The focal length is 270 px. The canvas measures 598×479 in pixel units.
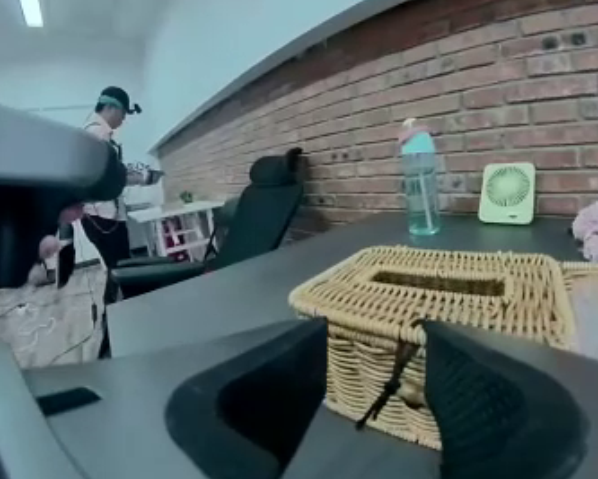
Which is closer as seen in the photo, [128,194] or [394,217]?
[394,217]

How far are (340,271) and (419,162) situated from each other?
43.3 cm

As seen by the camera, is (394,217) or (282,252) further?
(394,217)

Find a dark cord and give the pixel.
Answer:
(388,391)

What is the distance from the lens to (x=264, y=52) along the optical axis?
104.6cm

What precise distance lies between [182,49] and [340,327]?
2.602 m

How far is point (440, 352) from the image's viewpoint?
0.298 ft

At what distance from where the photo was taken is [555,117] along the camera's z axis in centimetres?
41.1

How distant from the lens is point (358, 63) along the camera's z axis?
0.835 metres

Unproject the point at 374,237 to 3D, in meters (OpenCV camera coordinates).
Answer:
(0.179, -0.002, 0.639)

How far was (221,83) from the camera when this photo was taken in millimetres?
1446

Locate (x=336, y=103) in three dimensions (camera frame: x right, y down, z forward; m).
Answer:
(0.127, -0.529, 0.970)

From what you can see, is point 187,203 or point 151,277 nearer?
point 151,277

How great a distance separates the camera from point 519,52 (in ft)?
1.386

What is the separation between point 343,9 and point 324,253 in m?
0.753

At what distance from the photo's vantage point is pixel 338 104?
0.964 meters

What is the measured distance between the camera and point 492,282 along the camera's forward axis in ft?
0.534

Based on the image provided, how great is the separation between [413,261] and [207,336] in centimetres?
26.9
